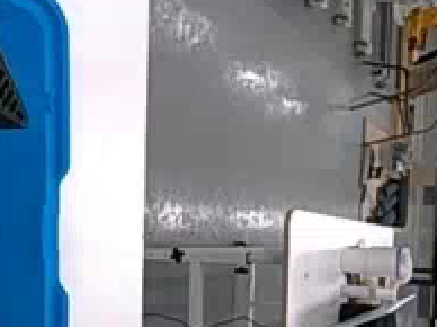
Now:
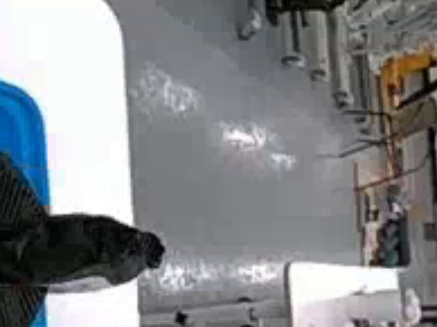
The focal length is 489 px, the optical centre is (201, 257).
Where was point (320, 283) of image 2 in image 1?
[319, 233]
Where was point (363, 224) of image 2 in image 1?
[365, 181]
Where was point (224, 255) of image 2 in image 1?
[223, 198]
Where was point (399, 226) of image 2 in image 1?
[400, 186]
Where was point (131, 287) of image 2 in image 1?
[138, 216]
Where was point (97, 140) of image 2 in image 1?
[116, 60]
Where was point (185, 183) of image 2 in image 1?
[192, 120]
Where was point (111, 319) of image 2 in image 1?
[116, 245]
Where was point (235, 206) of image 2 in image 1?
[240, 149]
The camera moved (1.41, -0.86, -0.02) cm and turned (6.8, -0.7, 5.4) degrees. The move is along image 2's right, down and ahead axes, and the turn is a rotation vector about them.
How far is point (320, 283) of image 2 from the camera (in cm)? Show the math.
In image 1: (319, 233)
Lens distortion: small
Without the rotation = (319, 233) rotated by (-6.8, 0.7, -5.4) degrees = (325, 280)
Shift in x = 325 − 320 = 5 px, too small to triangulate
Depth by eye ≈ 127.6 cm
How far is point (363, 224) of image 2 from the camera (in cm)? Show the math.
In image 1: (365, 181)
Lens distortion: small
Without the rotation = (365, 181) rotated by (-6.8, 0.7, -5.4) degrees = (364, 224)
Shift in x = 364 − 363 = 1 px, too small to triangulate
Depth by eye ≈ 450.0 cm
